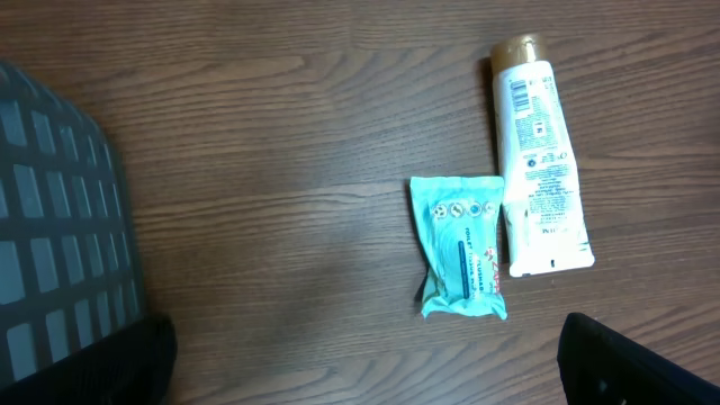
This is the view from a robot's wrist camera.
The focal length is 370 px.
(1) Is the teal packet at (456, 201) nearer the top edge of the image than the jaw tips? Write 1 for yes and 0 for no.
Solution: 1.
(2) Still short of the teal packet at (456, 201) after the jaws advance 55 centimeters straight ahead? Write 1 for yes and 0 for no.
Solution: 0
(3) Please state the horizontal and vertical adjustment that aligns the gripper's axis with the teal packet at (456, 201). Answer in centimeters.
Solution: Right 8.3 centimeters and down 6.9 centimeters.
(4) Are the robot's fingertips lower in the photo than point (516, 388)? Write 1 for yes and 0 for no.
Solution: 0.
